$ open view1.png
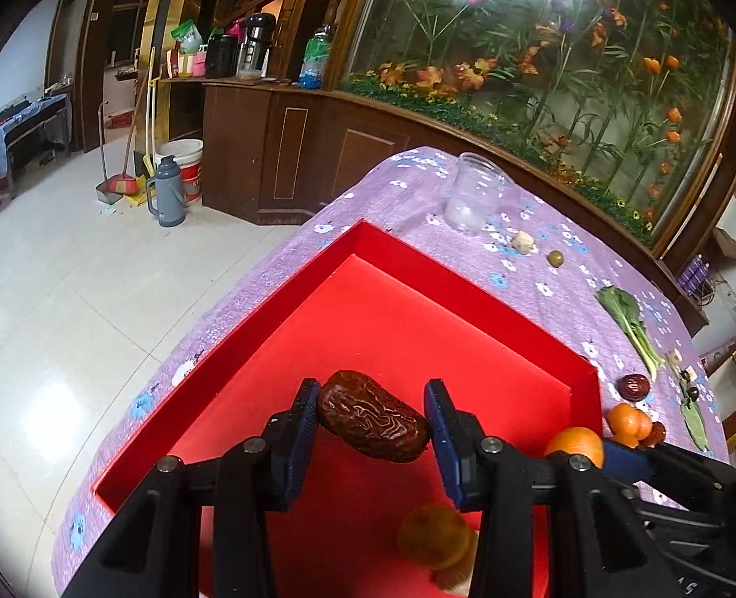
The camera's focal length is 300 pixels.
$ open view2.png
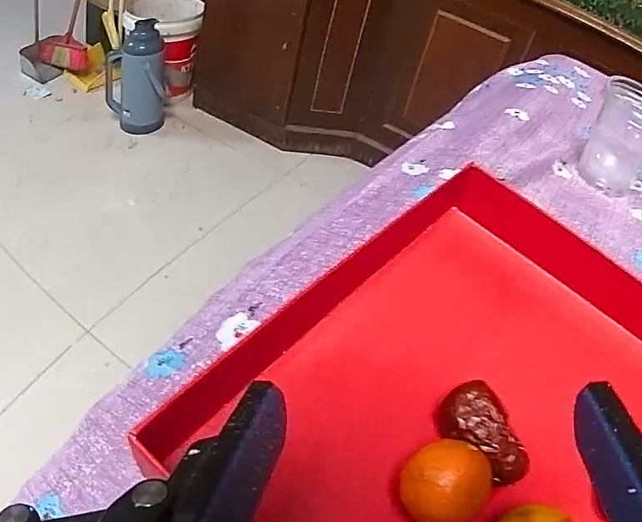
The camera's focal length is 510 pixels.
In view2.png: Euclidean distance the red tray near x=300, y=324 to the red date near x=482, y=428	83 mm.
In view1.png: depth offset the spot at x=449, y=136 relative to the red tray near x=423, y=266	866 mm.
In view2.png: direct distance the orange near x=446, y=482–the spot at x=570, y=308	154 mm.
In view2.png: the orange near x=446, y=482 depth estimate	153 mm.
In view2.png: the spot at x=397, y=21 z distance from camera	1358 mm.
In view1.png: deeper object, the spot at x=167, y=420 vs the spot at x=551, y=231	The spot at x=551, y=231.
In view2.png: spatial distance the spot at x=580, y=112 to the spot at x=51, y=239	1268 mm.
